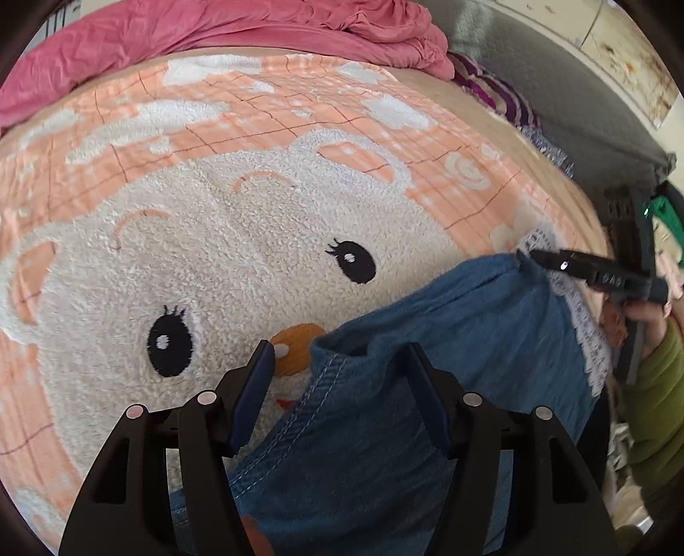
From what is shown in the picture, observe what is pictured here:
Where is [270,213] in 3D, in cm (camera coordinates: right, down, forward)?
(-4.4, -4.4, 16.0)

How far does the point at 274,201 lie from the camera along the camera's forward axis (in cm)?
16.6

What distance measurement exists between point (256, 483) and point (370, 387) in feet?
0.201

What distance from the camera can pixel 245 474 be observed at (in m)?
0.074

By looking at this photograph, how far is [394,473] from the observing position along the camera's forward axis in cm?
9.4

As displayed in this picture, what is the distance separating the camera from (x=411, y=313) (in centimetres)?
13.6

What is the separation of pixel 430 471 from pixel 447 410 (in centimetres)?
5.9

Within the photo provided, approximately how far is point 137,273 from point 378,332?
0.133 meters

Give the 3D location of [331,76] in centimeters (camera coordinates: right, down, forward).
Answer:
(-1.3, -33.9, 33.6)

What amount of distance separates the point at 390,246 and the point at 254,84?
0.273 m

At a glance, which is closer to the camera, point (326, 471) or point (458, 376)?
point (326, 471)

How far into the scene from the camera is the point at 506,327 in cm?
15.0

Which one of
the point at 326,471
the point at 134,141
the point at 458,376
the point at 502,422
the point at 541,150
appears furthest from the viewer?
the point at 541,150

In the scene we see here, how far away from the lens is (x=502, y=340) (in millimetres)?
145

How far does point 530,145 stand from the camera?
2.136ft

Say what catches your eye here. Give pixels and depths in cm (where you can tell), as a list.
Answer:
- orange bear blanket (256, 213): 15.7 cm
- grey headboard (576, 99)
- pink duvet (213, 30)

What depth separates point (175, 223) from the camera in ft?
0.445

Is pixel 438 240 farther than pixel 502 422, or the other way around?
pixel 438 240
